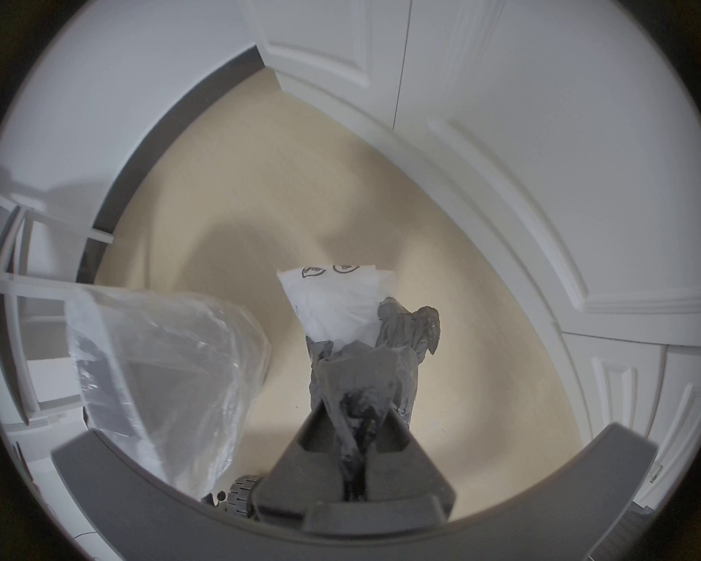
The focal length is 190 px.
Quick one: depth of point <521, 279>? Reply in plain English.
Looks like 23.2 centimetres.
Estimate depth: point <204, 206>. Reply in plain English.
Its depth is about 33.9 centimetres.
Depth of point <279, 167> from the viewer? Reply in plain English.
33.4 centimetres, roughly.
i need the depth for point <288, 313>
Reply in plain English.
It's 30.8 centimetres away.
How far from the camera would you say point <303, 348> is? Reply in plain English.
30.2 centimetres.
